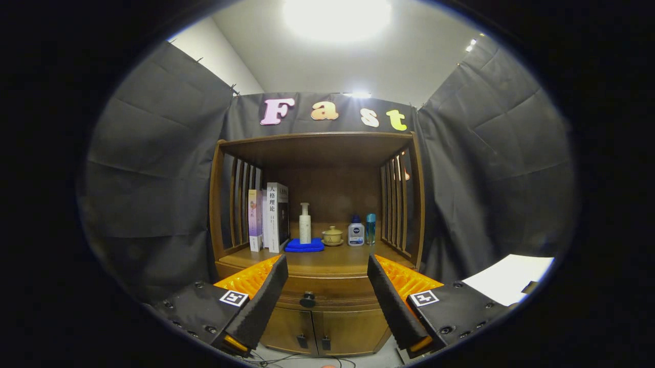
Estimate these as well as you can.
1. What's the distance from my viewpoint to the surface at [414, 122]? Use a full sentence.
The distance between the camera and the surface at [414, 122] comes out to 1.348m.
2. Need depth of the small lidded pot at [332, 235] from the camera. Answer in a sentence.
In this image, the depth of the small lidded pot at [332, 235] is roughly 0.602m.
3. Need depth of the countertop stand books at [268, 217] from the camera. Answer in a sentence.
Looking through the camera, the countertop stand books at [268, 217] are about 0.512m away.
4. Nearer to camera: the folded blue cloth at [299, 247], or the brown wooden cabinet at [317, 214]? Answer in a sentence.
Checking the folded blue cloth at [299, 247] against the brown wooden cabinet at [317, 214], the one with less depth is the folded blue cloth.
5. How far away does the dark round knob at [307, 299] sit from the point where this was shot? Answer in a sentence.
From the viewpoint of this photo, the dark round knob at [307, 299] is 0.312m away.
